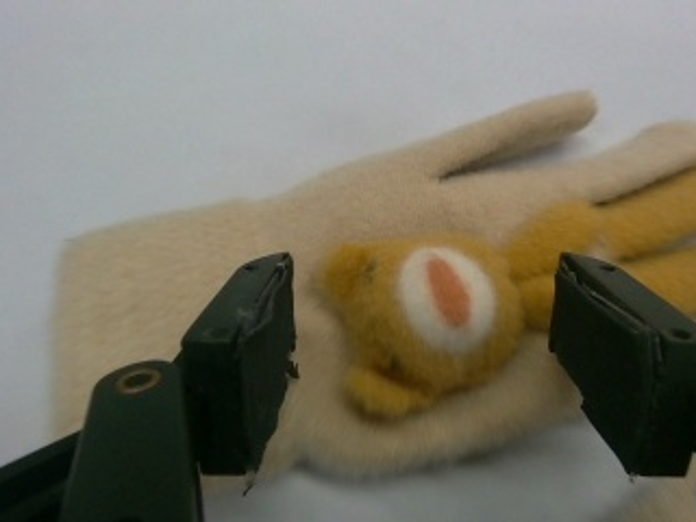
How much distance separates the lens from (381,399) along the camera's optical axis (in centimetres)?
9.3

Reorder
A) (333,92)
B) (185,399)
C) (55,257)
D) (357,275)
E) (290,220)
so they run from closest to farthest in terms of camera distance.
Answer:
(185,399) → (357,275) → (290,220) → (55,257) → (333,92)

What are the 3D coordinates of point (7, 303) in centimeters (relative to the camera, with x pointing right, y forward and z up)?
(-9.9, 14.6, -1.2)

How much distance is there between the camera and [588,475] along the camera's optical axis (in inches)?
4.32

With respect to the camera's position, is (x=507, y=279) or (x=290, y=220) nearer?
(x=507, y=279)

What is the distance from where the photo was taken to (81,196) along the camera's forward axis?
16.5cm

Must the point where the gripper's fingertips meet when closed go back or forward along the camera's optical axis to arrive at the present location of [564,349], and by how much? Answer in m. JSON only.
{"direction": "back", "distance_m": 0.025}

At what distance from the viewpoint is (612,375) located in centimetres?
7.1

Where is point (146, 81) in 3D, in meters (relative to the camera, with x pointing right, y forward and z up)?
(-0.079, 0.194, 0.071)

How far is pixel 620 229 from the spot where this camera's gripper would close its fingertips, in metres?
0.053

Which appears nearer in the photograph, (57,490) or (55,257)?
(57,490)

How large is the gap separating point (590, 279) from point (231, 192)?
4.65 inches

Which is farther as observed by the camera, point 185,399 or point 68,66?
point 68,66

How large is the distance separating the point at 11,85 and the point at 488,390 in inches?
8.38

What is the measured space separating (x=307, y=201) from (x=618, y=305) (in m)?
0.088

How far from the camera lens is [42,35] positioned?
0.212m

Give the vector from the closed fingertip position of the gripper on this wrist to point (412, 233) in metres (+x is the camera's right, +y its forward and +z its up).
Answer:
(-0.001, 0.010, 0.013)

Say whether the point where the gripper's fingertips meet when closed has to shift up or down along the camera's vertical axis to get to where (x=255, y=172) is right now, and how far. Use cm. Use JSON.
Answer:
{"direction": "up", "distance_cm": 3.7}

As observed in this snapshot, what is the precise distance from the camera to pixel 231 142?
17.4 cm

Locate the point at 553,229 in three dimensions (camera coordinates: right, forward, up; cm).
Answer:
(4.9, 11.0, 0.8)

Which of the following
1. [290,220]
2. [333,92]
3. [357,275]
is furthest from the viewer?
[333,92]

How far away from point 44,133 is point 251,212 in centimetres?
9.8

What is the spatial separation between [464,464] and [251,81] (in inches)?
6.25

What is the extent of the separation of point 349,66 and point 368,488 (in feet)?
0.513

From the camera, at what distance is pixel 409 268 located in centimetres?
9.6

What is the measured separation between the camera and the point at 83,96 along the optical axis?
19.1 cm

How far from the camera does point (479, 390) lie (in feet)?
0.309
